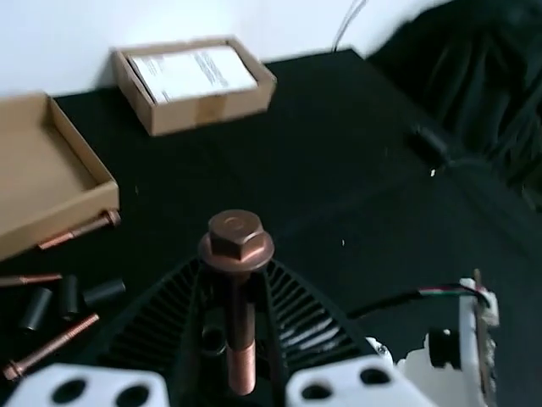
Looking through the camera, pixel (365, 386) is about 0.075 meters away.
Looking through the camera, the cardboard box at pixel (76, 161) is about 0.385 meters away.
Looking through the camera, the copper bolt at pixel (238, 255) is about 0.110 meters away.
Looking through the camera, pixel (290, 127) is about 0.509 meters away.
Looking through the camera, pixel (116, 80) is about 0.467 meters away.
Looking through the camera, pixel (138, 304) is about 0.097 meters away.
